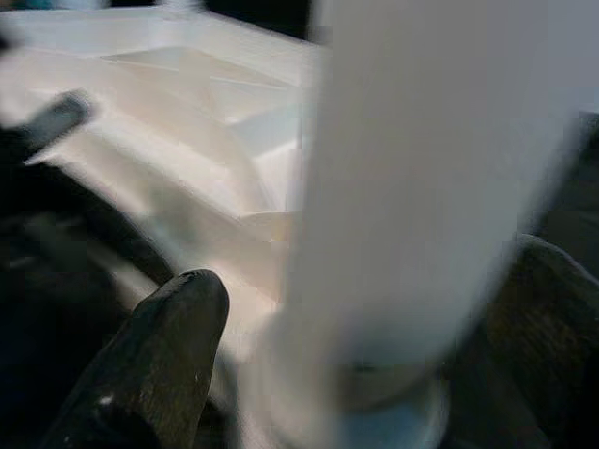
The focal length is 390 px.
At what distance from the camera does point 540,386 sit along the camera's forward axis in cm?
6.6

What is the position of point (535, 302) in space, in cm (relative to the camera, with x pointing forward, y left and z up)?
(7.1, -4.3, -1.4)

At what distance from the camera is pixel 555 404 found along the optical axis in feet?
0.206

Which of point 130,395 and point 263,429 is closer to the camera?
point 130,395

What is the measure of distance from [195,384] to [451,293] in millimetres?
50

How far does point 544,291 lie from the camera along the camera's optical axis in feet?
0.231

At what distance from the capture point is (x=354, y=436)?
0.085m

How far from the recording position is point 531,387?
6.7 cm

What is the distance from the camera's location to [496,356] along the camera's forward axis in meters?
0.076

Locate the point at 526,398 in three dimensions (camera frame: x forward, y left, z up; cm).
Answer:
(6.8, -3.9, -3.0)

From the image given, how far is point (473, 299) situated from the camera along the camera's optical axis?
75 mm

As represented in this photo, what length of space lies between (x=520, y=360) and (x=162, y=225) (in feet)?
0.502

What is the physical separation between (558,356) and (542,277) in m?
0.014

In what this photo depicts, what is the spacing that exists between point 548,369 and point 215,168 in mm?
208

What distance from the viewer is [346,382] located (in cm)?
8.0

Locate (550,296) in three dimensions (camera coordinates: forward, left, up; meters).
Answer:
(0.069, -0.045, -0.013)

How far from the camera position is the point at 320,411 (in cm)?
8.6

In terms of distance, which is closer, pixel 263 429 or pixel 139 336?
pixel 139 336

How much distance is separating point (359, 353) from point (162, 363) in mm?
36
